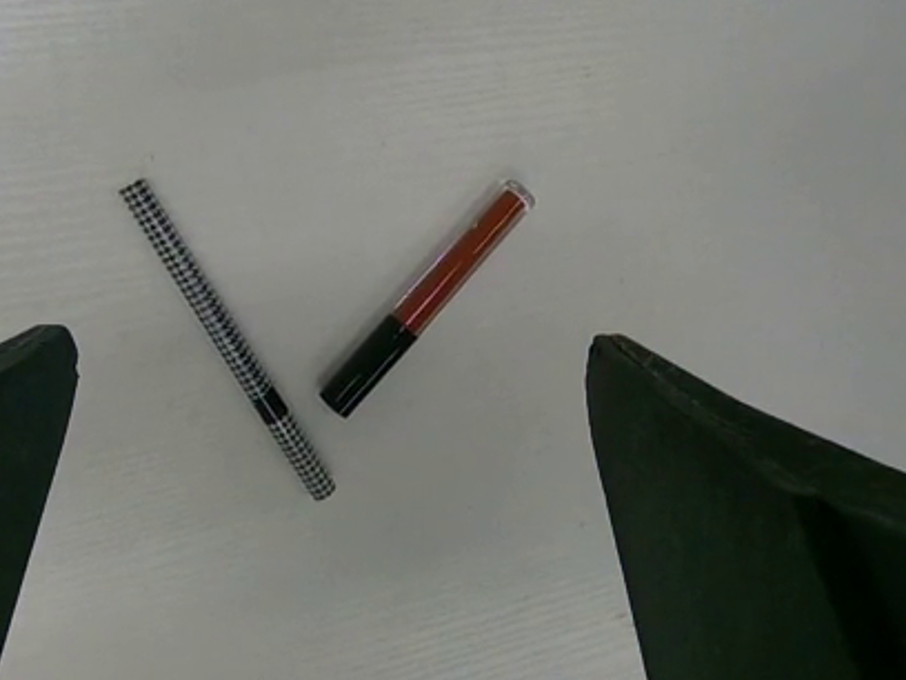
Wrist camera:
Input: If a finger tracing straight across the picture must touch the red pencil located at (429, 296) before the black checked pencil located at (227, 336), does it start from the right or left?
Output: right
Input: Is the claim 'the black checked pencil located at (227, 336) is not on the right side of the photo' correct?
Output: yes
